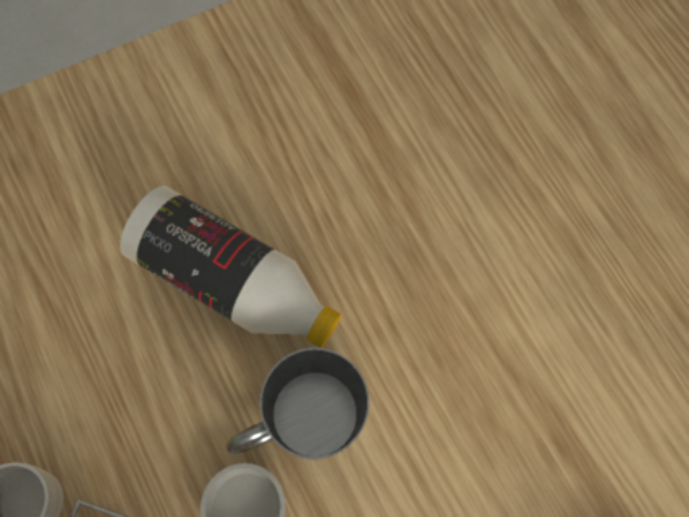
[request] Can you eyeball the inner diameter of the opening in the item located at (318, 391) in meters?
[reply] 0.07 m
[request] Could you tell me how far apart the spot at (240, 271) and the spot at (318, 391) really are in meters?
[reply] 0.11 m
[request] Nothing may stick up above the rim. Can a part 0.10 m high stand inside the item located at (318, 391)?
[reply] no
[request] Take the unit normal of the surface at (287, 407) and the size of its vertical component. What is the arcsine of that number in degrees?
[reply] 90 degrees
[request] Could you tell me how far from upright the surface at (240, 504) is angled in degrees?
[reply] 90 degrees
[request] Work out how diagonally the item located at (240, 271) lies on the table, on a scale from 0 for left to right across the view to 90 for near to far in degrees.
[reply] 31 degrees
